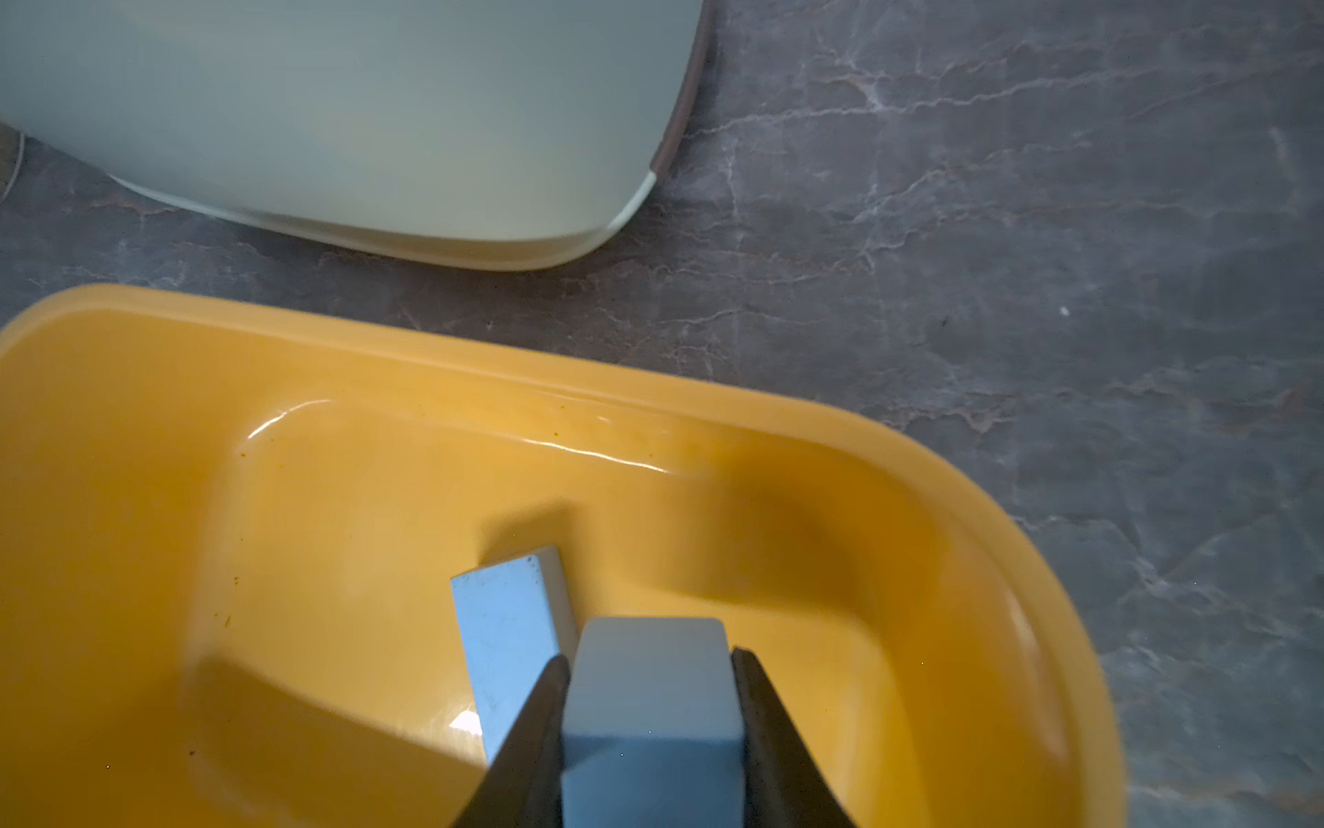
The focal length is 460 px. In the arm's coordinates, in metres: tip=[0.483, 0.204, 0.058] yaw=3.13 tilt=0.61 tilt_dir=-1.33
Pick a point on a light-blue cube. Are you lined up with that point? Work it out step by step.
Light-blue cube: at (648, 718)
Spot straight below the gripper: (651, 676)
Offset right in the image ~ 0.003 m
Offset up in the image ~ 0.002 m
Image right, in the arm's axes = (cos(yaw), sin(yaw)) = (cos(3.13), sin(3.13)) = (-1.000, 0.012)
Image up, in the arm's axes = (-sin(yaw), cos(yaw)) = (-0.012, -1.000)
Move = offset right * image right + offset up * image up = 0.003 * (-1.000, 0.012) + 0.002 * (-0.012, -1.000) = (-0.003, -0.002) m
Target = tip + move = (0.483, 0.204) + (-0.003, -0.002) = (0.480, 0.202) m
Length of the move = sqrt((-0.003)**2 + (-0.002)**2) = 0.004 m
Lined up (within 0.02 m)? 0.004 < 0.02, so yes
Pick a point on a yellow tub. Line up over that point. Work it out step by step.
Yellow tub: at (500, 366)
Spot straight below the gripper: (651, 676)
Offset right in the image ~ -0.024 m
Offset up in the image ~ 0.057 m
Image right, in the arm's axes = (cos(yaw), sin(yaw)) = (cos(3.13), sin(3.13)) = (-1.000, 0.012)
Image up, in the arm's axes = (-sin(yaw), cos(yaw)) = (-0.012, -1.000)
Move = offset right * image right + offset up * image up = -0.024 * (-1.000, 0.012) + 0.057 * (-0.012, -1.000) = (0.023, -0.057) m
Target = tip + move = (0.483, 0.204) + (0.023, -0.057) = (0.506, 0.147) m
Length of the move = sqrt(0.023**2 + (-0.057)**2) = 0.061 m
Lined up to begin with (within 0.02 m)? 0.061 >= 0.02, so no
